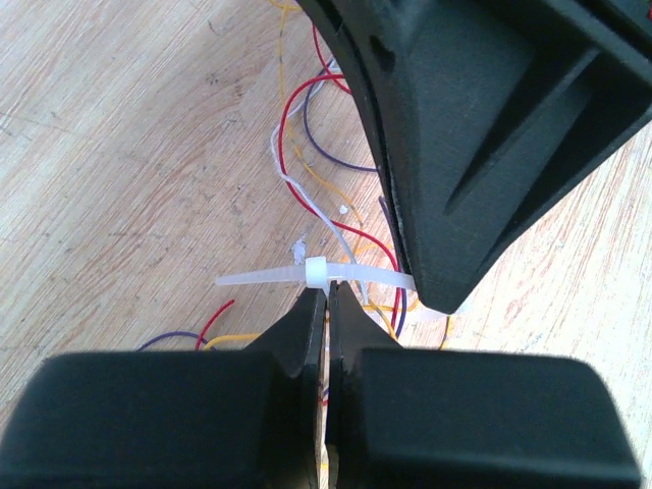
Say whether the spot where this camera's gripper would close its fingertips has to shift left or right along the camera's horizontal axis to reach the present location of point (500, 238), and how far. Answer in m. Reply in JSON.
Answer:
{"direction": "right", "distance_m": 0.056}

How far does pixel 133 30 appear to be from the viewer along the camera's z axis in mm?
271

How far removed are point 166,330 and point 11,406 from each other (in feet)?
0.27

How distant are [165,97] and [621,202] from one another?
285 mm

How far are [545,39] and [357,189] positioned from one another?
0.511 ft

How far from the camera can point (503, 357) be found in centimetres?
3.4

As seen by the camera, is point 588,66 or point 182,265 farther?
point 182,265

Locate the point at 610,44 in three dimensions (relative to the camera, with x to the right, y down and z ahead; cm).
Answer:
(5.4, -3.9, 7.5)

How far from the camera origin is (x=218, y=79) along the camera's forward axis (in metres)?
0.26

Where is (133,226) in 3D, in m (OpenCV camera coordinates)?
(-0.110, -0.011, 0.227)

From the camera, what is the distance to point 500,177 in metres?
0.10

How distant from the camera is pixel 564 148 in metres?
0.10

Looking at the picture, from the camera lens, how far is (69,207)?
0.23 meters

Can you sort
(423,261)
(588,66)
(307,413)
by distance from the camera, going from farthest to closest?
(423,261) → (588,66) → (307,413)

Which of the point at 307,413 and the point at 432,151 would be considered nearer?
the point at 307,413

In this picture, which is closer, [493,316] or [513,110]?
[513,110]

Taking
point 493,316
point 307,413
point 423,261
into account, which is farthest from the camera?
point 493,316

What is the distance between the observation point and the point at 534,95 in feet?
0.28

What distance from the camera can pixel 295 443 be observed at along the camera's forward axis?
5.8 cm

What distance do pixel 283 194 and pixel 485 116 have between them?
154 millimetres

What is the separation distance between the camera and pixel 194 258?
0.22 meters

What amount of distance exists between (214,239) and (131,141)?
8.6 cm

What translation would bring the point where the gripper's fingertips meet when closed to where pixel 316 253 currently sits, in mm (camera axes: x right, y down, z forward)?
(1, -14, 72)

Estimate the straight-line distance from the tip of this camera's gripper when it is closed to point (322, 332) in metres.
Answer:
0.06

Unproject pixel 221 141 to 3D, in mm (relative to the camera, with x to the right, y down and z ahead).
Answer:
(-65, -64, 244)

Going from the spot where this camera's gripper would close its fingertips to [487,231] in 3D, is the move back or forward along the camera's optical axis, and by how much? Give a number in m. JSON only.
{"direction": "back", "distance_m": 0.038}

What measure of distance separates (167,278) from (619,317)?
24.3cm
